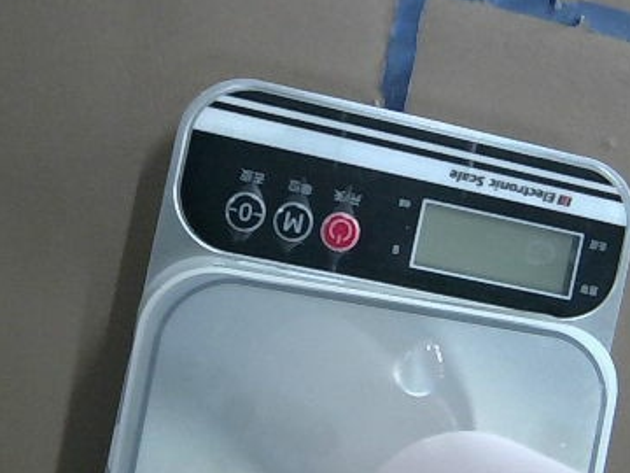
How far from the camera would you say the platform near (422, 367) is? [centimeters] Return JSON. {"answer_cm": 24.2}
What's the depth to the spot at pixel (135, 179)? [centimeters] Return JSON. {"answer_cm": 25.1}
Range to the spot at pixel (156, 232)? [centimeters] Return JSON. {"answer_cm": 23.6}
